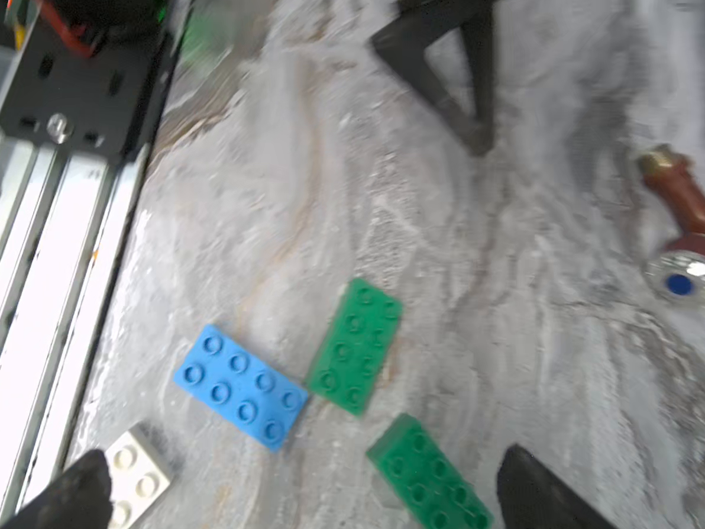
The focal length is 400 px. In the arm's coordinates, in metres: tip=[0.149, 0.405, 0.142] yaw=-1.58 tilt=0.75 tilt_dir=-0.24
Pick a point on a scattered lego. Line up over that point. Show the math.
Scattered lego: pixel (241, 386)
Where the gripper would land: (263, 410)
Offset right in the picture: about -0.012 m
Offset up in the picture: about 0.012 m
Picture right, in the arm's axes = (cos(yaw), sin(yaw)) = (cos(-1.58), sin(-1.58)) = (-0.009, -1.000)
Picture up, in the arm's axes = (-sin(yaw), cos(yaw)) = (1.000, -0.009)
Move = offset right * picture right + offset up * picture up = -0.012 * (-0.009, -1.000) + 0.012 * (1.000, -0.009) = (0.012, 0.012) m
Goal = tip + move = (0.149, 0.405) + (0.012, 0.012) = (0.161, 0.417) m
Distance to move = sqrt(0.012^2 + 0.012^2) = 0.017 m
Lined up to begin with (within 0.02 m)? 0.017 < 0.02, so yes
